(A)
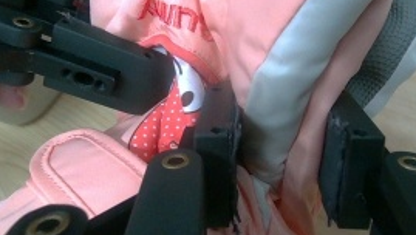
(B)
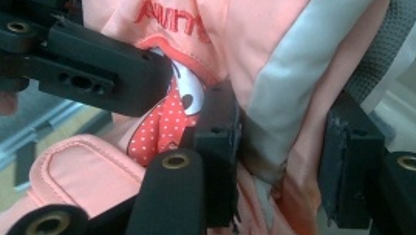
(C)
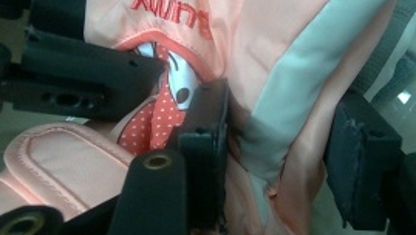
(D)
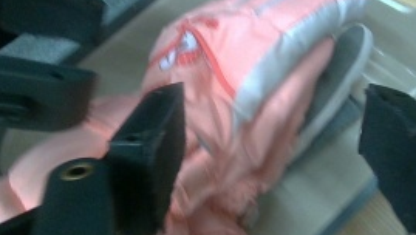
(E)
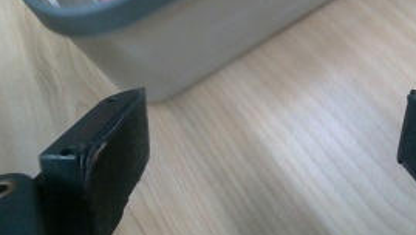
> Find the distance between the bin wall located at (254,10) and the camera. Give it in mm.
about 189 mm
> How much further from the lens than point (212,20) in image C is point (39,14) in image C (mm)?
about 35 mm
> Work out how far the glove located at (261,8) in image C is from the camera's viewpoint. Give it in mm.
about 76 mm
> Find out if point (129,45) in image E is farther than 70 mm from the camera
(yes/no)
yes
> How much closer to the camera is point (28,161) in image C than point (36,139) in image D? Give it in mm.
168 mm
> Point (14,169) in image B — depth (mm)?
about 368 mm
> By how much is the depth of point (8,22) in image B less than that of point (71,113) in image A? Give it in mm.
185 mm
